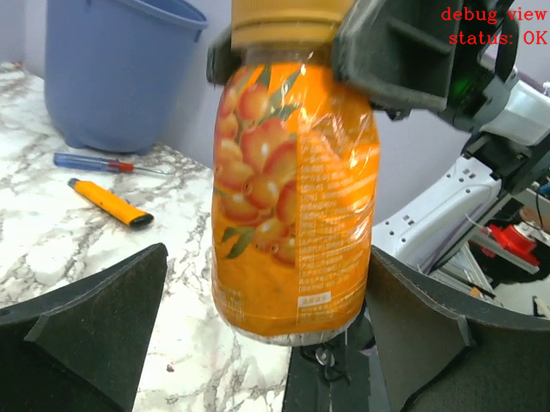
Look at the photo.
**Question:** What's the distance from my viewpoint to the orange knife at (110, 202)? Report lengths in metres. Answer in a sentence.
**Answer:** Seen from the camera, the orange knife at (110, 202) lies at a depth of 0.50 m.

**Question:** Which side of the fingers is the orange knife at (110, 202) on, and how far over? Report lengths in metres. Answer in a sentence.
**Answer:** For the fingers to line up with the orange knife at (110, 202), the hand should shift 0.24 m to the left.

